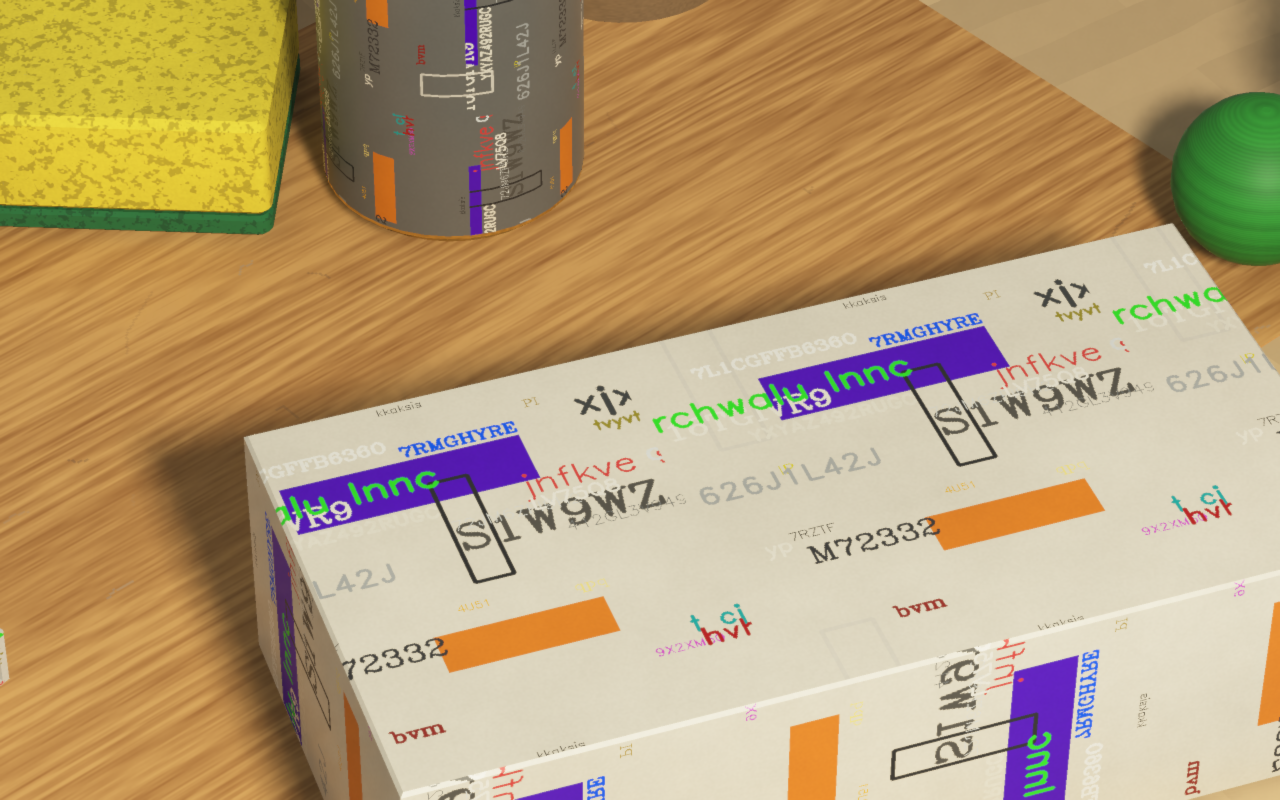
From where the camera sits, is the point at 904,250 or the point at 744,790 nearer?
the point at 744,790

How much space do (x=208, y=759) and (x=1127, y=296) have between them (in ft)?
0.750

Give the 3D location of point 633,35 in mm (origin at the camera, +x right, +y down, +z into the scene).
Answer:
(-2, -96, 1173)

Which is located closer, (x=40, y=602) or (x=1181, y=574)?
(x=1181, y=574)

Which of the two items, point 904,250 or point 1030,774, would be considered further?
point 904,250

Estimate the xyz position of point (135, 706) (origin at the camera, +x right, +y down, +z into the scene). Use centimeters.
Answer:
(-11.2, 6.8, 98.7)

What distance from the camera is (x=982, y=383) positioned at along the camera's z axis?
97.2 centimetres

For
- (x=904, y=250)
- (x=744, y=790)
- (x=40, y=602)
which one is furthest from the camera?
(x=904, y=250)

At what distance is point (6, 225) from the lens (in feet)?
3.646

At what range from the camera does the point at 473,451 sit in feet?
3.133

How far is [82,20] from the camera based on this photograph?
111.9 cm

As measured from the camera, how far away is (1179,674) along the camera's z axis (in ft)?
3.077

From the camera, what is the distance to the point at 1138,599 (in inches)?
36.29

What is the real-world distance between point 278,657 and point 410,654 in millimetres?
78

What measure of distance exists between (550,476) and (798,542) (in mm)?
56

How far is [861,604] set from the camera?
3.019ft

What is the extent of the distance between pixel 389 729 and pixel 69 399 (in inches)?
7.99

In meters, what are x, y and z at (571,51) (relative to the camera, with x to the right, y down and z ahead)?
(-0.017, -0.085, 1.090)

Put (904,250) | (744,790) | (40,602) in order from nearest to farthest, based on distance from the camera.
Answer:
1. (744,790)
2. (40,602)
3. (904,250)

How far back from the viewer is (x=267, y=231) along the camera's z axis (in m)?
1.110

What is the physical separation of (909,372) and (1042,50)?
8.60 inches

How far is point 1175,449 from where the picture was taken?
37.66 inches

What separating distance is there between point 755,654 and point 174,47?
0.283 m
